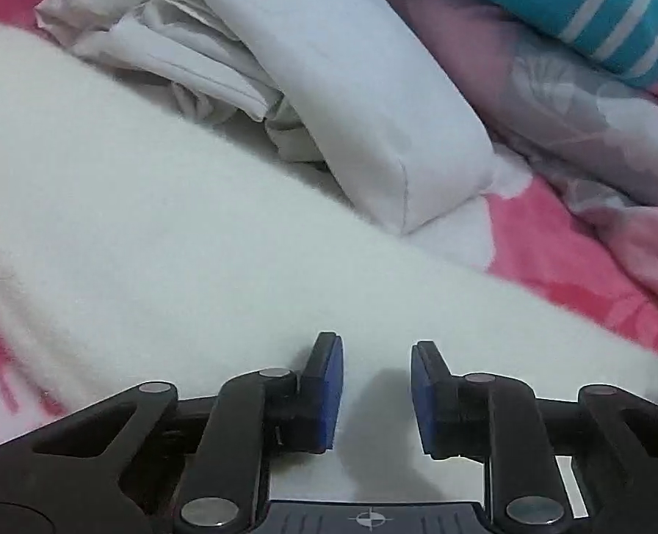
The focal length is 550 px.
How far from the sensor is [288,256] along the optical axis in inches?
7.08

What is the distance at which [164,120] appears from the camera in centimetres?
20.8

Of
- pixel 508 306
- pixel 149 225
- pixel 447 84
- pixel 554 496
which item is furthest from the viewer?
pixel 447 84

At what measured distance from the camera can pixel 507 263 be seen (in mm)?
271

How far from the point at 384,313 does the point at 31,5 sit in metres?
0.27

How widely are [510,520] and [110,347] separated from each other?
3.94 inches

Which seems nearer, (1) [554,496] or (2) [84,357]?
(1) [554,496]

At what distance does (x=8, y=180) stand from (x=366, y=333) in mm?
121

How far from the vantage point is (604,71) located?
31.7 centimetres

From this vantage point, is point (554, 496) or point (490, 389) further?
point (490, 389)

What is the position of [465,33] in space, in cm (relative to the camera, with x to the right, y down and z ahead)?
(9.2, -15.9, 34.4)

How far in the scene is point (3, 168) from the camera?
15.0 cm

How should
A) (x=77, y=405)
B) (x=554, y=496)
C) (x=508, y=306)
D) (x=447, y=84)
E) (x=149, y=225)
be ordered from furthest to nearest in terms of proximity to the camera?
(x=447, y=84)
(x=508, y=306)
(x=149, y=225)
(x=77, y=405)
(x=554, y=496)

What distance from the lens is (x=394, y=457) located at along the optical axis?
14.0cm

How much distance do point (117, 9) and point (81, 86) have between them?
5.5 centimetres

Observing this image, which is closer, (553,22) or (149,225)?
(149,225)

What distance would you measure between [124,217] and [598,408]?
0.14 m

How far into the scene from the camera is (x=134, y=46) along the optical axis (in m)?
0.22

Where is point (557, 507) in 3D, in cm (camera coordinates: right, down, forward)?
(2.9, 3.2, 6.2)

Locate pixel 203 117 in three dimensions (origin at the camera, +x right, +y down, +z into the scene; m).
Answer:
(-0.059, -0.069, 0.246)

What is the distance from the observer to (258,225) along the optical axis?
0.604ft

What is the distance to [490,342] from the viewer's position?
18.6 centimetres

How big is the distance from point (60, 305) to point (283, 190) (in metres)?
0.10
